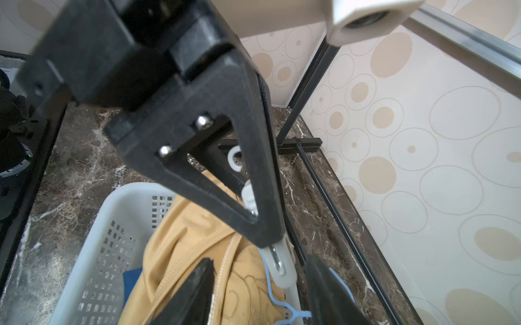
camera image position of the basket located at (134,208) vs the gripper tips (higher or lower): higher
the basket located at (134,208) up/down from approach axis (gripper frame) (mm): down: 91
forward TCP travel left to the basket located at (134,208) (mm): 149
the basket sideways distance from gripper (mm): left: 188
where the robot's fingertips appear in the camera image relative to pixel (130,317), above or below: above
